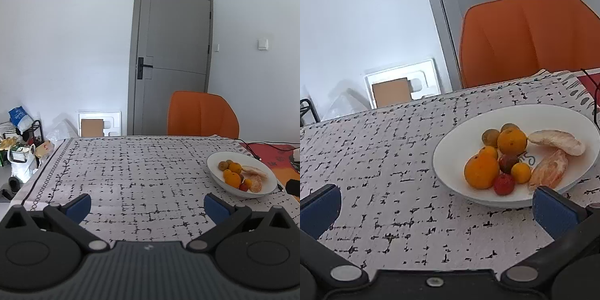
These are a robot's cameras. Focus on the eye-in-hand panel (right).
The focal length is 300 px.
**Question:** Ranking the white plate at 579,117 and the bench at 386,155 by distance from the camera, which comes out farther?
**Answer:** The bench.

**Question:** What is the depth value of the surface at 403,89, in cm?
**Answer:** About 183.0 cm from the camera.

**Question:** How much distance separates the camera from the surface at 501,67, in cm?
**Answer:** It's about 81.2 cm away.

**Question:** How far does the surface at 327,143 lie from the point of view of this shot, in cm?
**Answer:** I'd say 56.6 cm.

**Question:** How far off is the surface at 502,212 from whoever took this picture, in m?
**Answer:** Around 0.312 m.

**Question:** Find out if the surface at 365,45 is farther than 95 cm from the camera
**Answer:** yep

